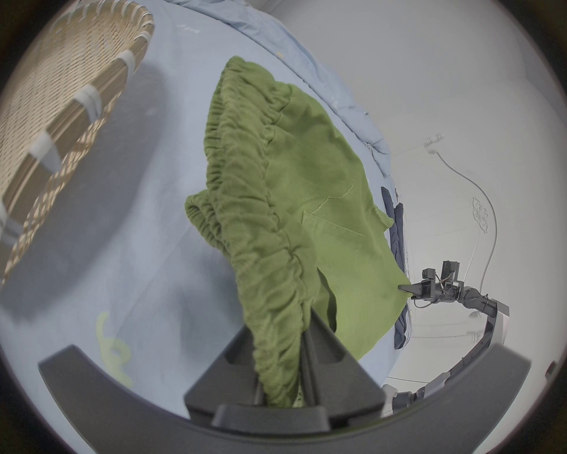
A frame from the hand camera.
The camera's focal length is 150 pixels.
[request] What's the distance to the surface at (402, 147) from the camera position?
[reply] Approx. 1.040m
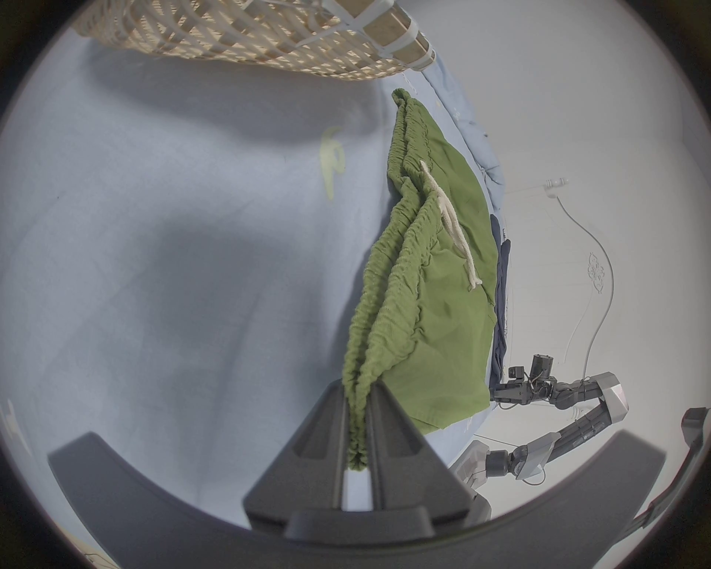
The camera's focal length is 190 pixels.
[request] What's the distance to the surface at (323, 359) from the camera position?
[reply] Approx. 0.099m
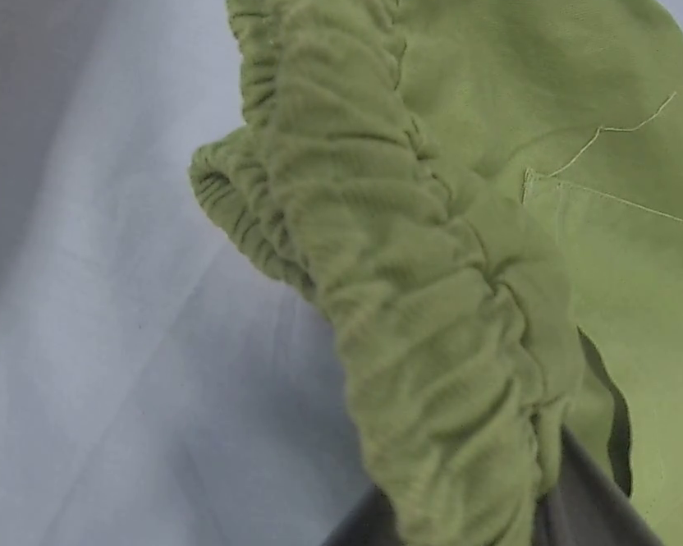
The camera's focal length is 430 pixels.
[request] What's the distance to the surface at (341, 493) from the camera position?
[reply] Approx. 0.117m
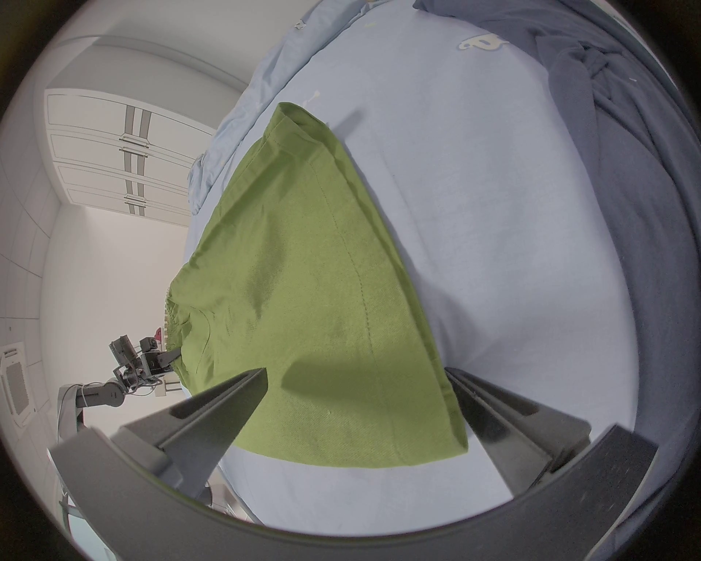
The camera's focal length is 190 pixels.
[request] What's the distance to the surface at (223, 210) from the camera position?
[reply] Approx. 0.171m
